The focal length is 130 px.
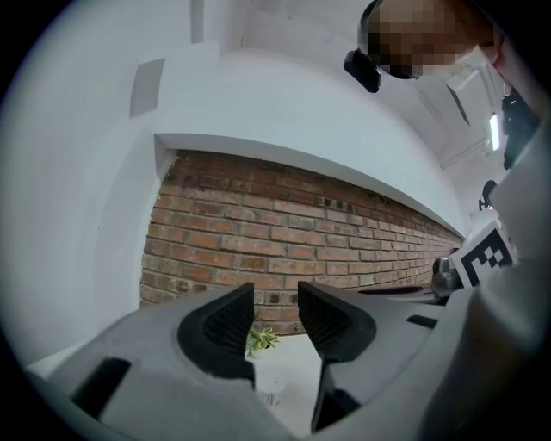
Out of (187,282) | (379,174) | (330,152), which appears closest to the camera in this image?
(187,282)

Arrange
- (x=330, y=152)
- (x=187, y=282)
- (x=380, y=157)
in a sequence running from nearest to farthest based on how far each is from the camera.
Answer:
1. (x=187, y=282)
2. (x=330, y=152)
3. (x=380, y=157)

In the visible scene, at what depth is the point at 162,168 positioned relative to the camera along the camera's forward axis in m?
0.421

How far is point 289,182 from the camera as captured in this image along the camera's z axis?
0.557 m

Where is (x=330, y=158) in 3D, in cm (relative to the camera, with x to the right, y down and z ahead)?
(21.3, -23.5, 44.9)

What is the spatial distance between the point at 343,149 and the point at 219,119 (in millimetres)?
515

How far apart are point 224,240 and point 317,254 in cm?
35.7

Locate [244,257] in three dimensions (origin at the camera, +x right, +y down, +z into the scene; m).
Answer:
(-0.105, 0.134, 0.435)

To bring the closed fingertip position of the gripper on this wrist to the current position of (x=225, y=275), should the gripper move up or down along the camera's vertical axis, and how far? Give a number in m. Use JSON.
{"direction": "down", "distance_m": 0.136}

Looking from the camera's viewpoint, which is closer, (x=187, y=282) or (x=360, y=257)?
(x=187, y=282)

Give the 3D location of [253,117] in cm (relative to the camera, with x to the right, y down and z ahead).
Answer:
(-7.9, -38.8, 41.9)

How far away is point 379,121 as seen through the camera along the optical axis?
0.691 m

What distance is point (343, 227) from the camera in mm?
557

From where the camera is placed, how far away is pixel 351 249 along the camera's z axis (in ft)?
1.764

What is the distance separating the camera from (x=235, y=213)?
1.543 feet

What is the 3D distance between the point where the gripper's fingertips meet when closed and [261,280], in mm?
358

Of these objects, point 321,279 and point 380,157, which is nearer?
point 321,279

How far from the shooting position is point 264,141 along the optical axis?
0.402 m

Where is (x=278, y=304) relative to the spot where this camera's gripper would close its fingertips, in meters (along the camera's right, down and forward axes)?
(0.007, 0.249, 0.304)

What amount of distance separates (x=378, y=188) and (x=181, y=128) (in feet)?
3.005

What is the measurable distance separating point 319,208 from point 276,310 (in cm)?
44.2

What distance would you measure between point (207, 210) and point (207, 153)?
27.5cm

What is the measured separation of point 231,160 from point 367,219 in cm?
73.1

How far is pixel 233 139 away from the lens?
39.5 centimetres

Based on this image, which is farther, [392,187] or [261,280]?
[392,187]

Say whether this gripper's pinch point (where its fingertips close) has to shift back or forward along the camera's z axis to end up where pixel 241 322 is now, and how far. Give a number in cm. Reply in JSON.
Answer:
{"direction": "back", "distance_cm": 2.1}

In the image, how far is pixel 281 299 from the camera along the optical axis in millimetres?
421
